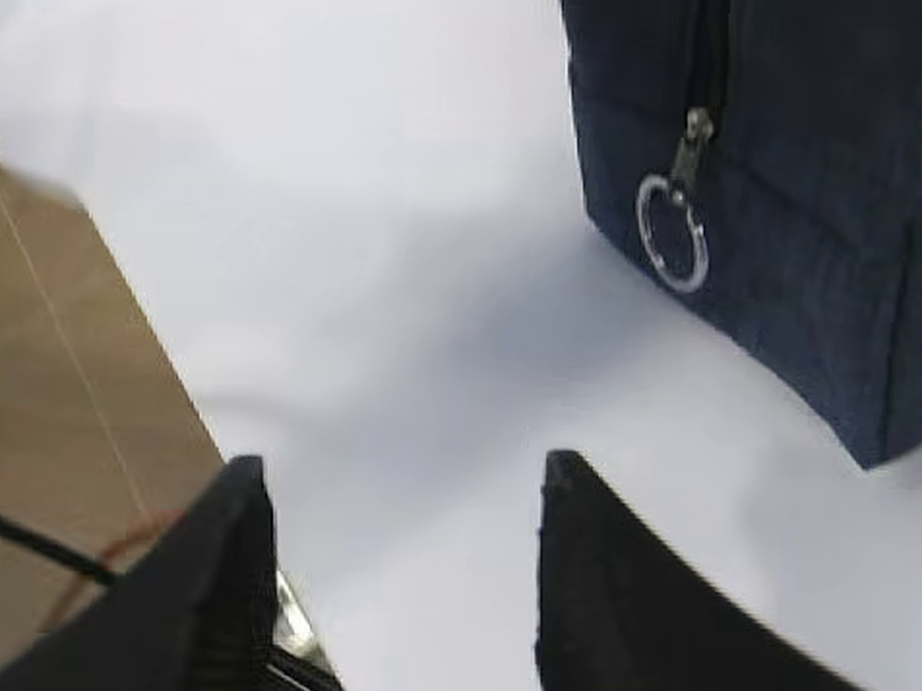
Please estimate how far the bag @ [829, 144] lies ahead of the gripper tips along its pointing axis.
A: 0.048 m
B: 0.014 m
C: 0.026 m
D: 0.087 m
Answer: D
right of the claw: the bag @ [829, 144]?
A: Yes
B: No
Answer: A
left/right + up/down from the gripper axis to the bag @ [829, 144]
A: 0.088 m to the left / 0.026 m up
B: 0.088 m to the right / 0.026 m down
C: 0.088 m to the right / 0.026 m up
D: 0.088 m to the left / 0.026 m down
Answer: C
